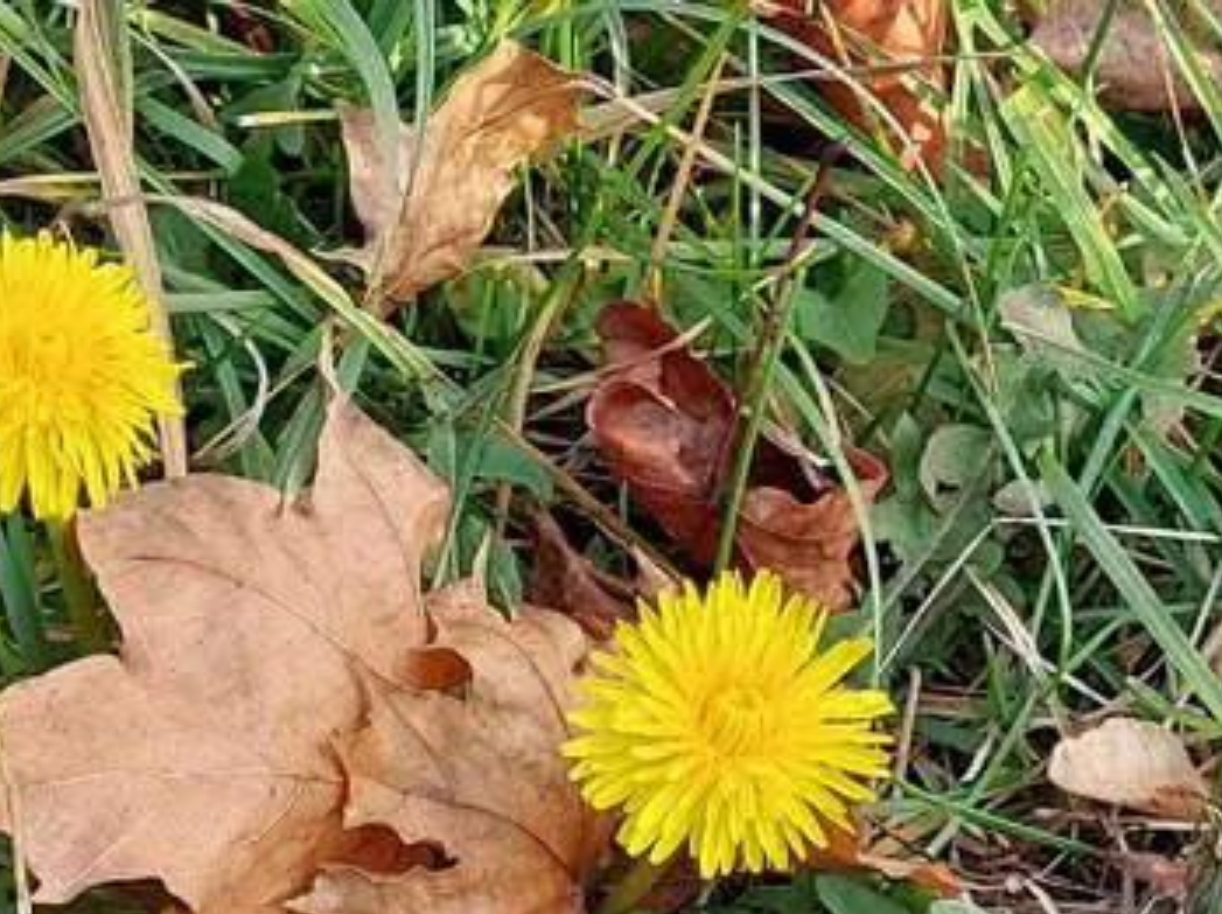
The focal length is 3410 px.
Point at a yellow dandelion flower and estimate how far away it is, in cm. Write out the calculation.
Pixel: (726, 726)
Opposite edges: (572, 723), (884, 740)
Span in the image = √((884 - 572)² + (740 - 723)²) = 312 px
Physical span ≈ 3.9 cm
Distance = focal length · physical span / span in the image = 3410 · 3.9 / 312 = 42.6 cm
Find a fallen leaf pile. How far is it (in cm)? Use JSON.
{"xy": [306, 803], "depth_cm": 45.7}
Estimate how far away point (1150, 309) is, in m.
0.52
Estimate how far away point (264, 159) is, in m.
0.52
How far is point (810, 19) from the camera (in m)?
0.54
